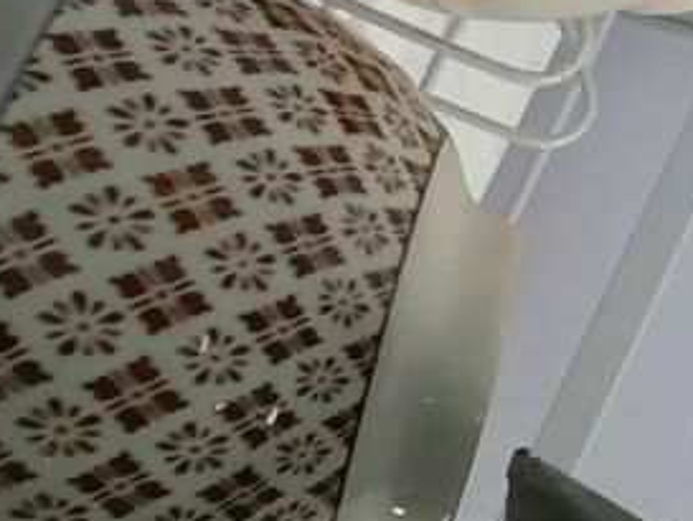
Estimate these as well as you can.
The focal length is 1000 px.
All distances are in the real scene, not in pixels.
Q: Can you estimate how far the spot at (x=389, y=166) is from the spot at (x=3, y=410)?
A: About 5.2 cm, straight-line.
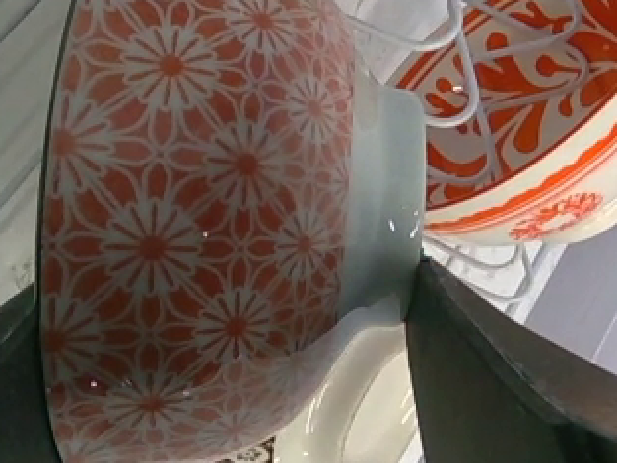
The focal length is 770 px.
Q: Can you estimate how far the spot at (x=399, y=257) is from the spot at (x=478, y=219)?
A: About 9.7 cm, straight-line.
